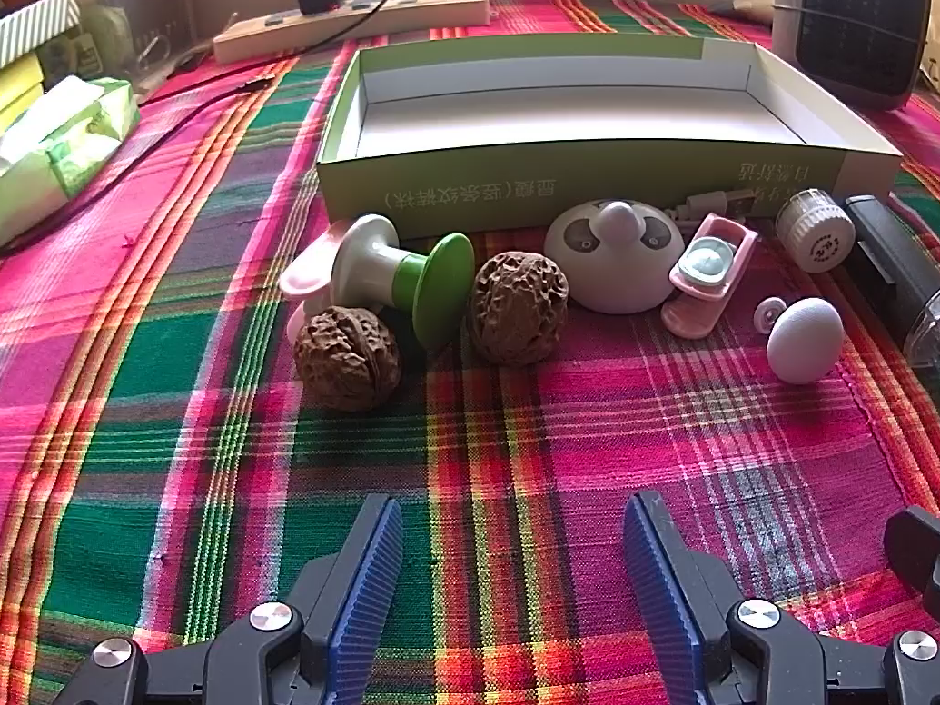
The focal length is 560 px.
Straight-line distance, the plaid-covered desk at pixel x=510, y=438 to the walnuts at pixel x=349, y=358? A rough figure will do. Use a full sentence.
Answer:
The estimated distance from the walnuts to the plaid-covered desk is 0.05 meters.
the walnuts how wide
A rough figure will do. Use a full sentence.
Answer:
The span of the walnuts from edge to edge is 0.03 meters.
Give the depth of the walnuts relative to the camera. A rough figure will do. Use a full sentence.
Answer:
The walnuts are at a depth of 0.13 meters.
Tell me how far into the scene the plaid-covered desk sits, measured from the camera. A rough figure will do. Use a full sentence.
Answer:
The plaid-covered desk has a depth from the camera of 0.14 meters.
